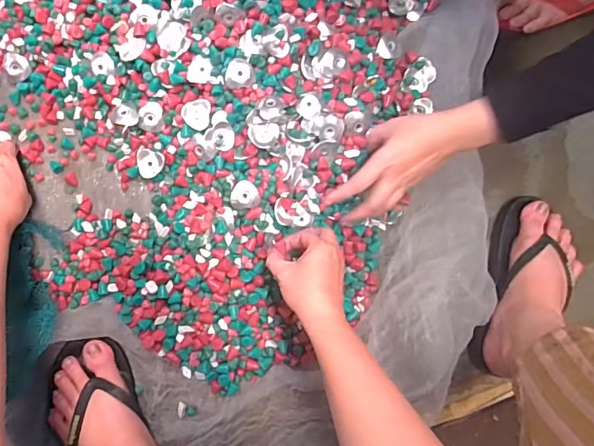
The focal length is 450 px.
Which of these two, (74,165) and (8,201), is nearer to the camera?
(8,201)

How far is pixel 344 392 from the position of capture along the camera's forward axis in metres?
0.395

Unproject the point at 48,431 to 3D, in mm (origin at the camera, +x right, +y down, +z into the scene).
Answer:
(-277, 232, 470)

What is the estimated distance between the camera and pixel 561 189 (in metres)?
0.687

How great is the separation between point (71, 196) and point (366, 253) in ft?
1.247

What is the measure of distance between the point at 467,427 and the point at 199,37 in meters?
0.715

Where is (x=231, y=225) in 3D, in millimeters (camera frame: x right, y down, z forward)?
(-82, 2, 538)

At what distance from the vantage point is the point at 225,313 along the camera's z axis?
0.529m

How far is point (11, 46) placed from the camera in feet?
1.625

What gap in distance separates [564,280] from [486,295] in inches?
4.94

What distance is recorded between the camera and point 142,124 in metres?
0.522

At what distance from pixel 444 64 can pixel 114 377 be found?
0.576 metres

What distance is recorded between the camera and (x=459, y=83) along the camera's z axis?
0.630m

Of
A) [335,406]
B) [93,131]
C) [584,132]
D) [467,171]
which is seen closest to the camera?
[335,406]

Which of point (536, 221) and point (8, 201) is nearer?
point (8, 201)

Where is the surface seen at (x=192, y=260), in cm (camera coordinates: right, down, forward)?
(-12.7, 4.3, 52.4)

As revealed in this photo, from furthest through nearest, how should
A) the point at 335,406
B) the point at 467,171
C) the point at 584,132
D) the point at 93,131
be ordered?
1. the point at 584,132
2. the point at 467,171
3. the point at 93,131
4. the point at 335,406

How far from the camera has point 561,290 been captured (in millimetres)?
605

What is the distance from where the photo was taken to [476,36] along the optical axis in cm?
61.9

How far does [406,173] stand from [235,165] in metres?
0.193

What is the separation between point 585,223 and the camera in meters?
0.687

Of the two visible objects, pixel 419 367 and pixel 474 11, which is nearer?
pixel 419 367

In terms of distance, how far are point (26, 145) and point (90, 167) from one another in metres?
0.082
